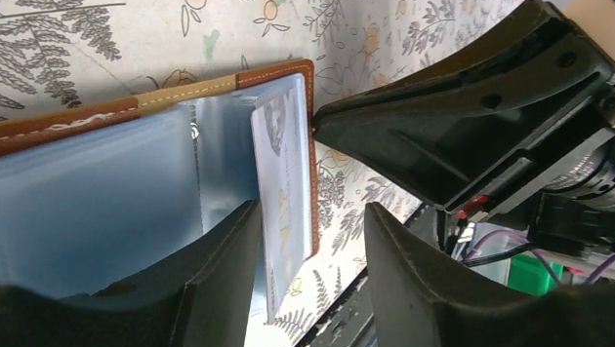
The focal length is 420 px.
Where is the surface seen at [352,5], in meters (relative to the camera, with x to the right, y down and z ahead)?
(0.025, -0.091, 0.222)

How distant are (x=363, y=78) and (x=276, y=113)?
0.108 metres

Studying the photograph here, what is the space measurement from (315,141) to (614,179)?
161 millimetres

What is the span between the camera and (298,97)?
6.97 inches

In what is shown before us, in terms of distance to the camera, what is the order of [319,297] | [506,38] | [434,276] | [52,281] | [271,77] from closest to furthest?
[434,276]
[52,281]
[271,77]
[506,38]
[319,297]

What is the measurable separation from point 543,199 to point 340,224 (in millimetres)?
260

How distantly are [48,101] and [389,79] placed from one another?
0.679ft

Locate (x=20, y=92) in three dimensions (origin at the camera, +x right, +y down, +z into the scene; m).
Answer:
(-0.072, -0.021, 0.106)

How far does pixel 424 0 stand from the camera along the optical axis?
0.296 meters

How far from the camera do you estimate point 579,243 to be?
377 mm

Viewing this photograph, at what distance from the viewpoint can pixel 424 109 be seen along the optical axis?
187 millimetres

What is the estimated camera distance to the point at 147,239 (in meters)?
0.125

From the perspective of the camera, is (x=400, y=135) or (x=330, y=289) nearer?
(x=400, y=135)

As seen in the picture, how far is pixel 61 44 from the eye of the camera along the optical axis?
11.1 cm

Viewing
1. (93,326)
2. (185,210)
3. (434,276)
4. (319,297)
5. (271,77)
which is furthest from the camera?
(319,297)

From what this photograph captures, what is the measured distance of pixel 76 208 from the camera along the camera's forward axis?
0.348ft

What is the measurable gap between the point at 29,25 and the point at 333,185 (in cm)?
16.6

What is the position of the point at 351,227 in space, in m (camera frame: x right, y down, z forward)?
(0.028, 0.034, 0.268)

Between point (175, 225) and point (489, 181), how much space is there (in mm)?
147

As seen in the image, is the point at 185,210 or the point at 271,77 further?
the point at 271,77

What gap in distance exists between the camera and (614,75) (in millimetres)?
159

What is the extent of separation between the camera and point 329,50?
21.2 cm

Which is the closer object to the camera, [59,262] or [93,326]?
[93,326]
